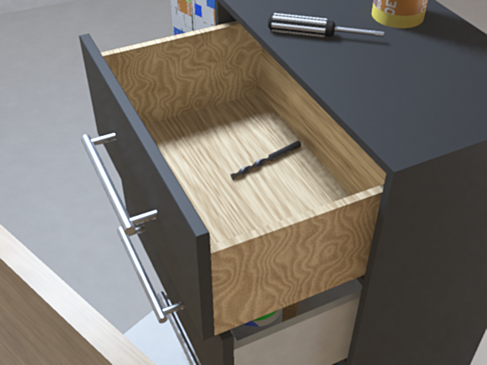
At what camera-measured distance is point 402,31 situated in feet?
2.304

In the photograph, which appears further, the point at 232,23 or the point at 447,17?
the point at 232,23

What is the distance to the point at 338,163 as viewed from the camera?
2.393ft

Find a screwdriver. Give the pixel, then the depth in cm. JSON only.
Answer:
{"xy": [310, 26], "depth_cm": 68.2}

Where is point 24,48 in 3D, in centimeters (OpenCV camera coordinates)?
(-109.4, -67.2, 316.0)

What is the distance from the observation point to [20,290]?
512 mm

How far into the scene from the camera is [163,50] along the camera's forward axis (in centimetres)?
76.6

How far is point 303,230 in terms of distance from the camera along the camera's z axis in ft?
1.806

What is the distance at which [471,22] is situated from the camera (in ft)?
11.071

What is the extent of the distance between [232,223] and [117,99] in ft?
0.600

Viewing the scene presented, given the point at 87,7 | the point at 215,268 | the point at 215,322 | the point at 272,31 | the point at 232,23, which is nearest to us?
the point at 215,268

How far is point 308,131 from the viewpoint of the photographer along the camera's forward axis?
77.7 centimetres

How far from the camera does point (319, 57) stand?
662mm

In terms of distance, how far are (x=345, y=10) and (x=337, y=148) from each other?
0.164 meters

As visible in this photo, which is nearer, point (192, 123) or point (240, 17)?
point (240, 17)

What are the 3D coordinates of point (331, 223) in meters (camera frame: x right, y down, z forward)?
(0.078, 0.036, 0.562)

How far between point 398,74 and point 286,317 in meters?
0.315

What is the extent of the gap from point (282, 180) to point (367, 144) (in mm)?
202
